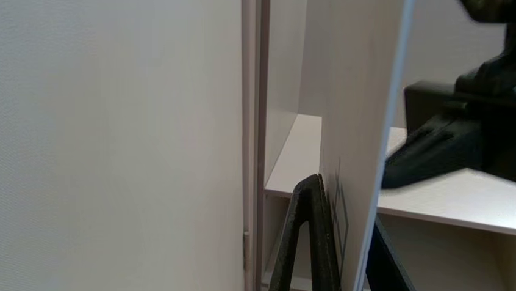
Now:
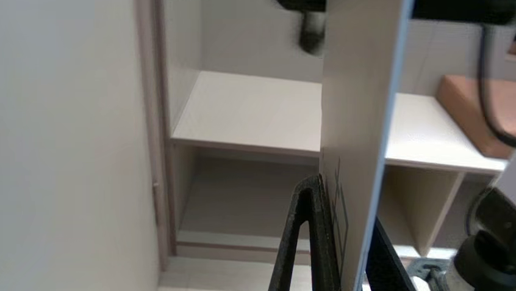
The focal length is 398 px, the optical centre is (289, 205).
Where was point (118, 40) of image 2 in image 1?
[225, 110]
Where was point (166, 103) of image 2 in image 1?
[264, 156]
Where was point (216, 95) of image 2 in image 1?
[312, 141]
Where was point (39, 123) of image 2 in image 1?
[148, 210]
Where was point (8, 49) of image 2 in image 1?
[129, 154]
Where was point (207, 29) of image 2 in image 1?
[309, 75]
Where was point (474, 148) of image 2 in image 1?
out of view
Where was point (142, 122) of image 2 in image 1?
[240, 177]
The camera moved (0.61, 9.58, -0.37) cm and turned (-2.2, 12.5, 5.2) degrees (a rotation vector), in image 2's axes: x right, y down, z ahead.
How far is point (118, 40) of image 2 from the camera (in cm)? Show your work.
Match in image 1: (225, 110)
Lens distortion: small
Without the rotation = (225, 110) rotated by (2.2, -12.5, -5.2) degrees = (120, 98)
Parallax in y = 98 − 40 = 58 px
Pixels from centre = 98 − 205 = -107 px
Depth = (focal length × move down − pixels from centre × move ahead) ÷ parallax = (398 × 9.58 − (-107) × (-0.37)) ÷ 58 = (3812.84 − 39.59) ÷ 58 = 3773.25 ÷ 58 = 65.1 cm
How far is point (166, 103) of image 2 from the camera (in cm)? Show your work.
Match in image 1: (264, 156)
Lens distortion: small
Without the rotation = (264, 156) rotated by (2.2, -12.5, -5.2) degrees = (169, 145)
Parallax in y = 145 − 103 = 42 px
Pixels from centre = 145 − 205 = -60 px
Depth = (focal length × move down − pixels from centre × move ahead) ÷ parallax = (398 × 9.58 − (-60) × (-0.37)) ÷ 42 = (3812.84 − 22.2) ÷ 42 = 3790.64 ÷ 42 = 90.3 cm
